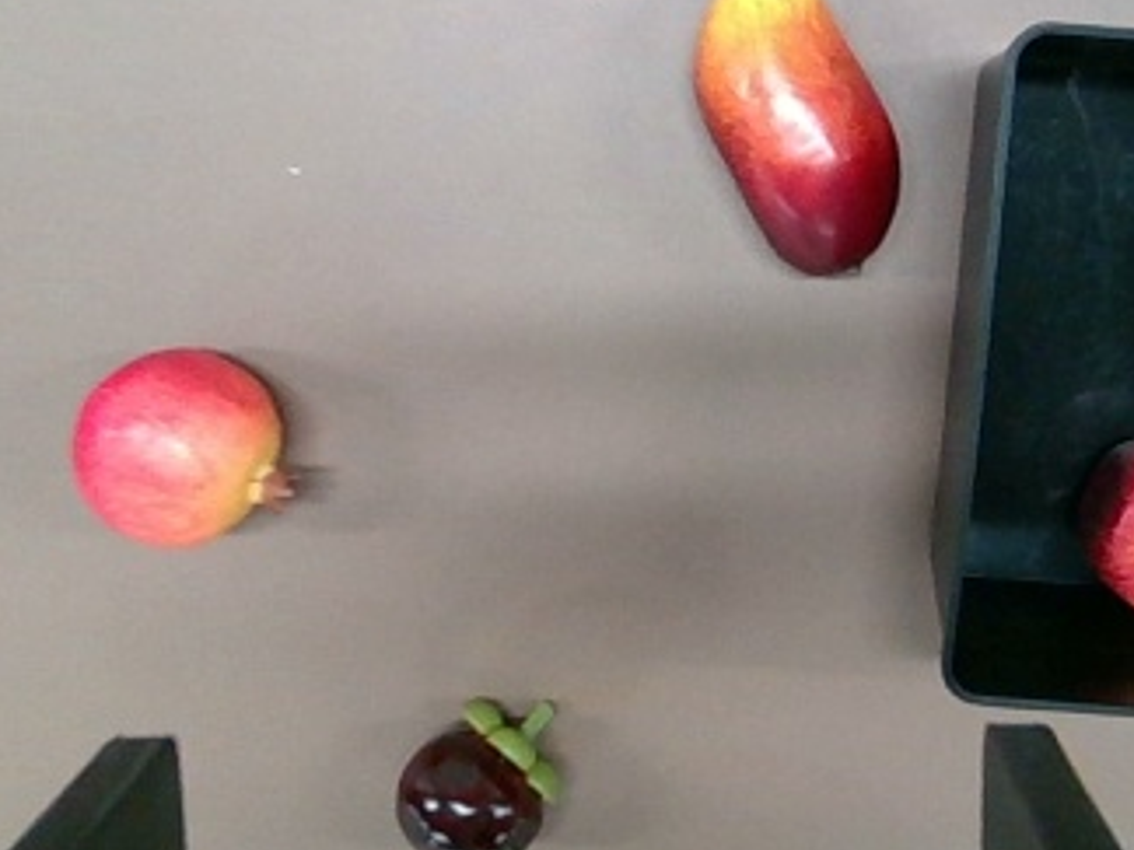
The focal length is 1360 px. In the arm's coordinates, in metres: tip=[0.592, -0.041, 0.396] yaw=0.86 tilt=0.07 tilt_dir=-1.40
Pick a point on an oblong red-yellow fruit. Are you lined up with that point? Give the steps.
Oblong red-yellow fruit: at (796, 117)
Where the gripper would land: (697, 258)
Error right in the picture ≈ 0.039 m
Error up in the picture ≈ 0.060 m
Picture right, in the arm's axes = (cos(yaw), sin(yaw)) = (cos(0.86), sin(0.86)) = (0.652, 0.758)
Picture up, in the arm's axes = (-sin(yaw), cos(yaw)) = (-0.758, 0.652)
Move = error right × picture right + error up × picture up = 0.039 × (0.652, 0.758) + 0.060 × (-0.758, 0.652) = (-0.020, 0.069) m
New position = tip + move = (0.592, -0.041) + (-0.020, 0.069) = (0.572, 0.028) m
Distance to move = √((-0.020)² + 0.069²) = 0.072 m
Lined up (within 0.02 m)? 0.072 ≥ 0.02, so no
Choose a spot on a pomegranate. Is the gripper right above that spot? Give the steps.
Pomegranate: at (180, 442)
Where the gripper would land: (697, 258)
Error right in the picture ≈ -0.196 m
Error up in the picture ≈ -0.058 m
Picture right, in the arm's axes = (cos(yaw), sin(yaw)) = (cos(0.86), sin(0.86)) = (0.652, 0.758)
Picture up, in the arm's axes = (-sin(yaw), cos(yaw)) = (-0.758, 0.652)
Move = error right × picture right + error up × picture up = -0.196 × (0.652, 0.758) + (-0.058) × (-0.758, 0.652) = (-0.084, -0.186) m
New position = tip + move = (0.592, -0.041) + (-0.084, -0.186) = (0.508, -0.227) m
Distance to move = √((-0.084)² + (-0.186)²) = 0.204 m
Lined up (within 0.02 m)? 0.204 ≥ 0.02, so no
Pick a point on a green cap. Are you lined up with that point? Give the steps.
Green cap: at (512, 746)
Where the gripper would land: (697, 258)
Error right in the picture ≈ -0.079 m
Error up in the picture ≈ -0.199 m
Picture right, in the arm's axes = (cos(yaw), sin(yaw)) = (cos(0.86), sin(0.86)) = (0.652, 0.758)
Picture up, in the arm's axes = (-sin(yaw), cos(yaw)) = (-0.758, 0.652)
Move = error right × picture right + error up × picture up = -0.079 × (0.652, 0.758) + (-0.199) × (-0.758, 0.652) = (0.099, -0.190) m
New position = tip + move = (0.592, -0.041) + (0.099, -0.190) = (0.691, -0.231) m
Distance to move = √(0.099² + (-0.190)²) = 0.214 m
Lined up (within 0.02 m)? 0.214 ≥ 0.02, so no
